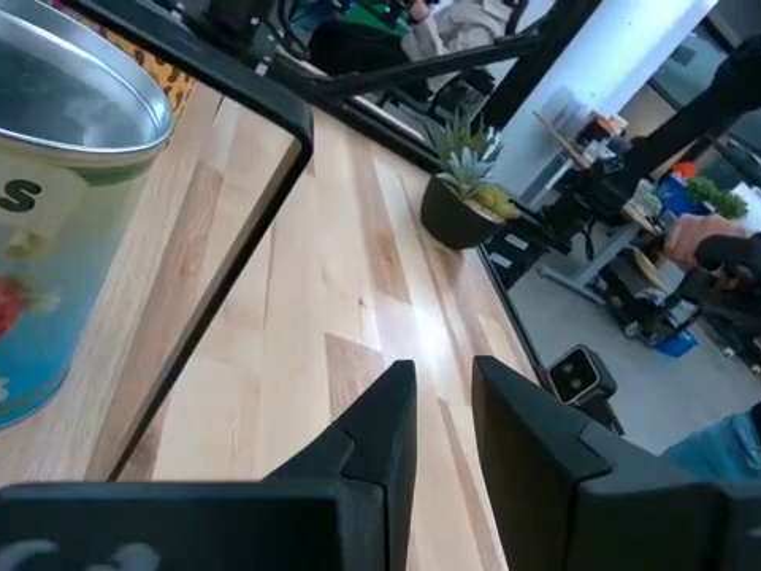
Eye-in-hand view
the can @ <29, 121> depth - 10.3 cm
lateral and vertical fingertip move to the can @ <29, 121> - left by 8.5 cm; up by 5.2 cm
